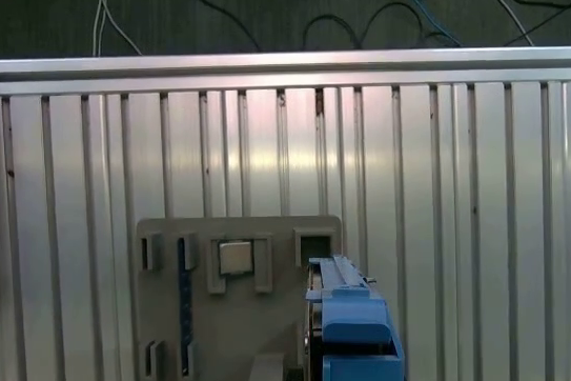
the small square silver processor chip at pixel (235, 257) physical width: 32mm
real distance the small square silver processor chip at pixel (235, 257) to the flat grey plastic fixture tray at pixel (244, 340): 87mm
the small square silver processor chip at pixel (235, 257) z-depth: 417mm
